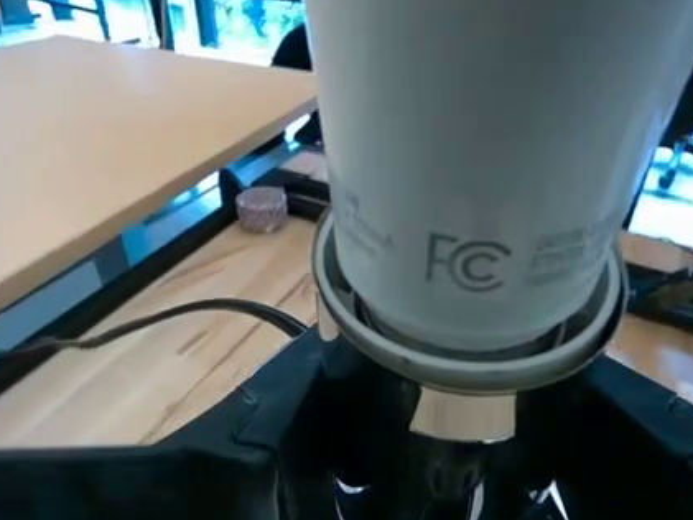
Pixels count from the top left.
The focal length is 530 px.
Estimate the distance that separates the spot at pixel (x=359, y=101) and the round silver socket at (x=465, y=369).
My estimate is 38 mm.
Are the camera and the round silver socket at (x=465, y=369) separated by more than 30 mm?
yes
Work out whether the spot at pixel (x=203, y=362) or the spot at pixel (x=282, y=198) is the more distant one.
The spot at pixel (x=282, y=198), it's more distant.
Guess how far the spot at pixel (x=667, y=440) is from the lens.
Around 60 mm.
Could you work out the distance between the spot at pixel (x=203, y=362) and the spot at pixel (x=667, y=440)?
About 505 mm apart.
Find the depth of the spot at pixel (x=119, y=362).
I'd say 522 mm.
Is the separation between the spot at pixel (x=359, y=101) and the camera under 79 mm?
yes
